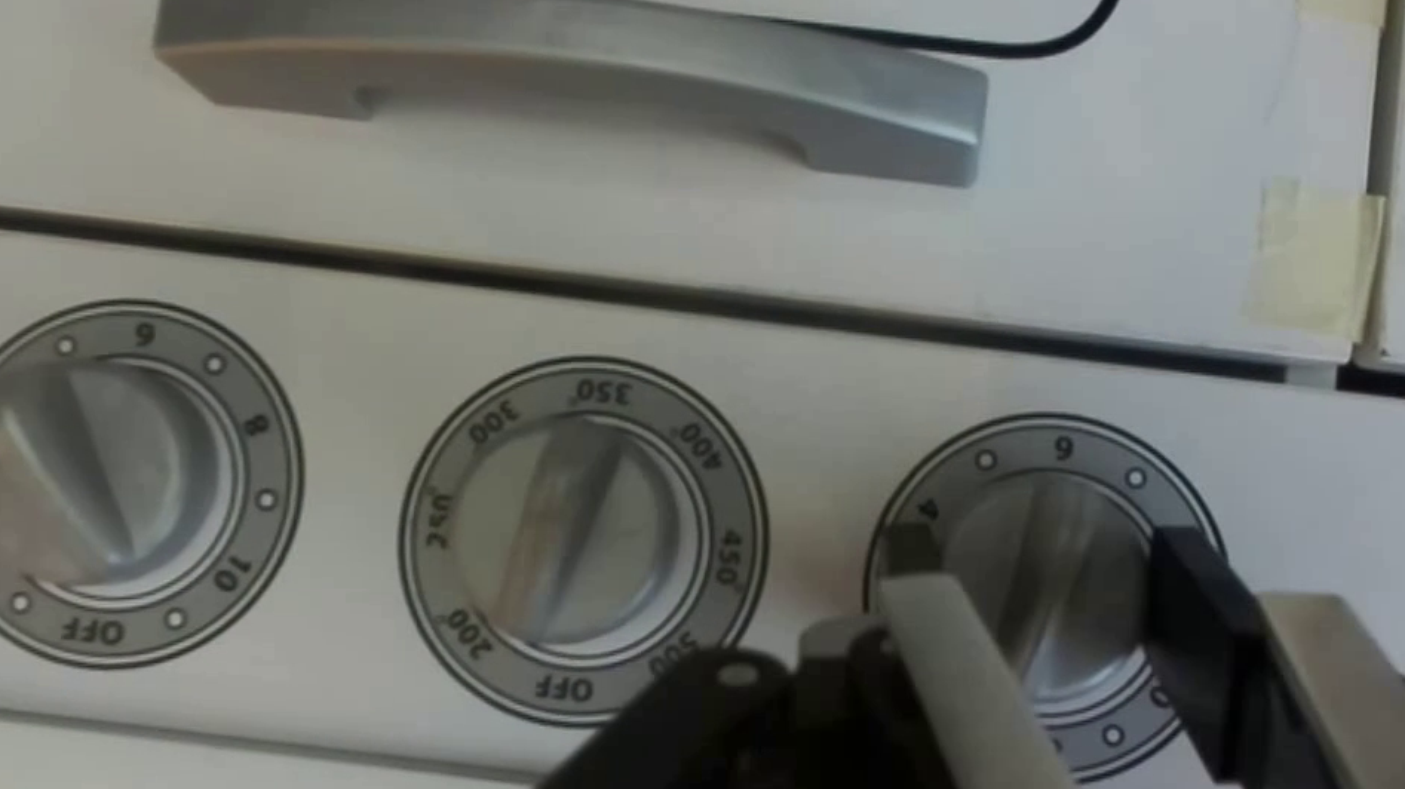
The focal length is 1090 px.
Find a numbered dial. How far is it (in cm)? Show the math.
Position in the image: (114, 464)
Endpoints: (117, 303), (117, 666)
Size in pixels = 666 − 303 = 363 px
Real size ≈ 5.6 cm
Depth = focal length × real size ÷ size in pixels = 1090 × 5.6 ÷ 363 = 16.8 cm
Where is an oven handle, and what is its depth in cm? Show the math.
Position in the image: (287, 42)
Endpoints: (157, 22), (984, 114)
Size in pixels = √((984 − 157)² + (114 − 22)²) = 832 px
Real size ≈ 11.8 cm
Depth = focal length × real size ÷ size in pixels = 1090 × 11.8 ÷ 832 = 15.5 cm
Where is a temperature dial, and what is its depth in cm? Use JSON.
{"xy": [1045, 494], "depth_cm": 16.6}
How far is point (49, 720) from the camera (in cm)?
16.5
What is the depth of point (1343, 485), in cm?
17.0
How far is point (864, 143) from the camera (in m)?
0.159
